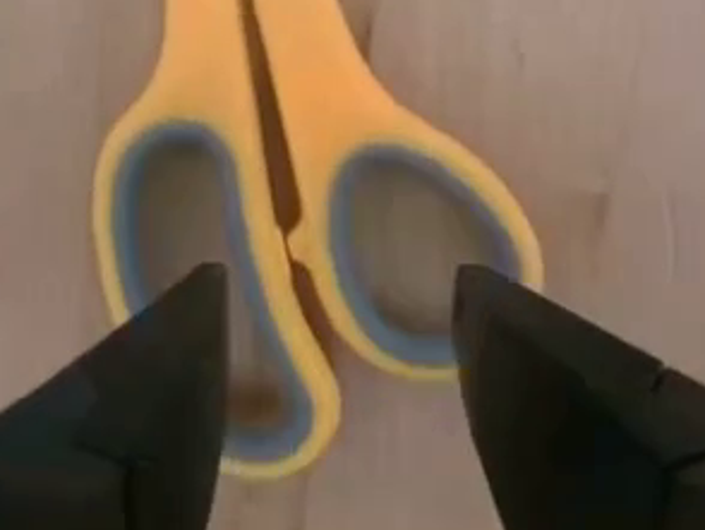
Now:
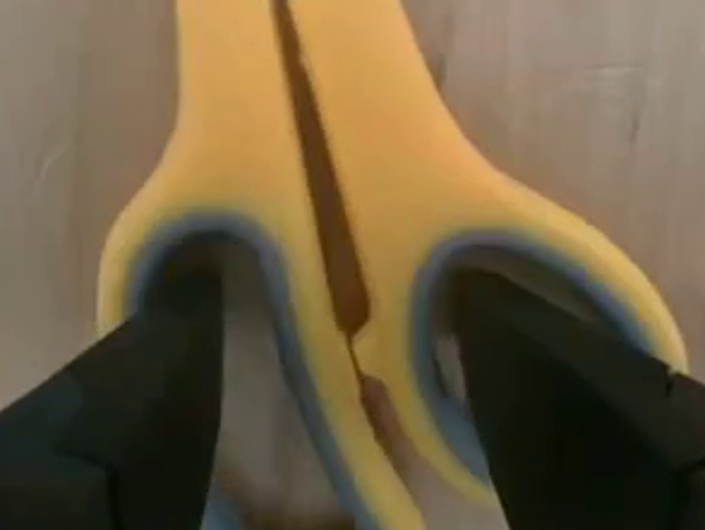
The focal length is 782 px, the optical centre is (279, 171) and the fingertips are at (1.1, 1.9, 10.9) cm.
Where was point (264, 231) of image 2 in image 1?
[221, 142]
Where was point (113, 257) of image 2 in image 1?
[108, 159]
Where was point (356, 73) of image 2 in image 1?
[293, 23]
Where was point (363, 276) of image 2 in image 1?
[297, 185]
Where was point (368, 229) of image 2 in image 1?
[301, 147]
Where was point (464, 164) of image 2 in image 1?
[369, 95]
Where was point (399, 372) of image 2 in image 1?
[323, 265]
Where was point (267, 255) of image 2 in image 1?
[222, 161]
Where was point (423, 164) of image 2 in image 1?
[340, 94]
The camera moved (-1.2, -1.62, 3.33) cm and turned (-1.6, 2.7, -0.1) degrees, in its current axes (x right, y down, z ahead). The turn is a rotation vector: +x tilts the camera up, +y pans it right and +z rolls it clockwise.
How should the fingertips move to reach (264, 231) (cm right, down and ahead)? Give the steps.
In image 1: (221, 142)
Lens distortion: small
With the camera's turn undone = (221, 142) rotated by (1.6, -2.7, 0.1) degrees = (184, 120)
Disparity in y = 120 − 231 = -111 px
Pixels from centre = 120 − 171 = -51 px
Depth = (focal length × move down − pixels from centre × move ahead) / disparity = (782 × (-1.62) − (-51) × 3.33) / (-111) = (-1266.84 − (-169.83)) / (-111) = -1097.01 / (-111) = 9.9 cm
Right of the camera = (x − centre x) × depth / focal length = (264 − 279) × 9.9 / 782 = -0.2 cm
Down from the camera = (y − centre y) × depth / focal length = (231 − 171) × 9.9 / 782 = 0.8 cm
From the fingertips = (right, down, depth) − fingertips = (-0.2, 0.8, 9.9) − (1.1, 1.9, 10.9) = (-1.3, -1.1, -1.0) cm
Between the fingers? maybe
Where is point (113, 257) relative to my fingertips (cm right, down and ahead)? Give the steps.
In image 1: (108, 159)
Lens distortion: small
With the camera's turn undone = (108, 159) rotated by (1.6, -2.7, 0.1) degrees = (69, 137)
Disparity in y = 137 − 257 = -120 px
Pixels from centre = 137 − 171 = -34 px
Depth = (focal length × move down − pixels from centre × move ahead) / disparity = (782 × (-1.62) − (-34) × 3.33) / (-120) = (-1266.84 − (-113.22)) / (-120) = -1153.62 / (-120) = 9.6 cm
Right of the camera = (x − centre x) × depth / focal length = (113 − 279) × 9.6 / 782 = -2.0 cm
Down from the camera = (y − centre y) × depth / focal length = (257 − 171) × 9.6 / 782 = 1.1 cm
From the fingertips = (right, down, depth) − fingertips = (-2.0, 1.1, 9.6) − (1.1, 1.9, 10.9) = (-3.1, -0.8, -1.3) cm
Between the fingers? maybe
